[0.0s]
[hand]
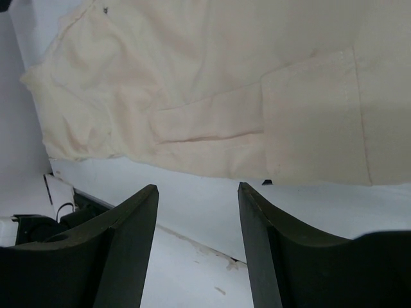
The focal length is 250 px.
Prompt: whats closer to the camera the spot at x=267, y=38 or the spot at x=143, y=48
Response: the spot at x=267, y=38

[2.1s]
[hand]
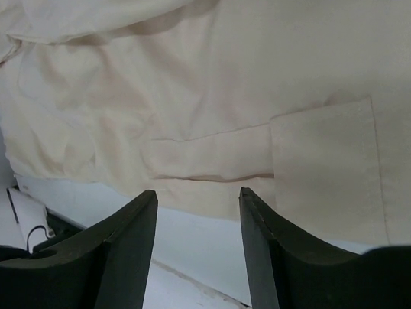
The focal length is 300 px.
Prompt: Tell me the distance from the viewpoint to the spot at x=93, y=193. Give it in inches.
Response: around 17.4 inches

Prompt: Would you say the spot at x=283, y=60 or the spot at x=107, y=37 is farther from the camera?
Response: the spot at x=107, y=37

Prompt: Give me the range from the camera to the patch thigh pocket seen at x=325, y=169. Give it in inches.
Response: around 8.1 inches

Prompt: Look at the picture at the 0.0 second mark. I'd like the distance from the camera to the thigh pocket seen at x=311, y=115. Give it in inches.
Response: around 7.4 inches

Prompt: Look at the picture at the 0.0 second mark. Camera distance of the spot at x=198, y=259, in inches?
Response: around 13.0 inches

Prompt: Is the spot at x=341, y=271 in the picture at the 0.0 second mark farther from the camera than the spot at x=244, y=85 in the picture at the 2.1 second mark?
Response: no

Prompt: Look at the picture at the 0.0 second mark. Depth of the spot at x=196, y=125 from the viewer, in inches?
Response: around 9.9 inches

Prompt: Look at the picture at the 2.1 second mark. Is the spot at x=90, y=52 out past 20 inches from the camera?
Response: no

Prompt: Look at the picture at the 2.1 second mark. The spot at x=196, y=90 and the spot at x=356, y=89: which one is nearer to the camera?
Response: the spot at x=356, y=89

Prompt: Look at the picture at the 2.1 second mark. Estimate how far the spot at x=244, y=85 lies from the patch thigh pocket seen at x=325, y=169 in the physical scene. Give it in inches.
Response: around 3.3 inches

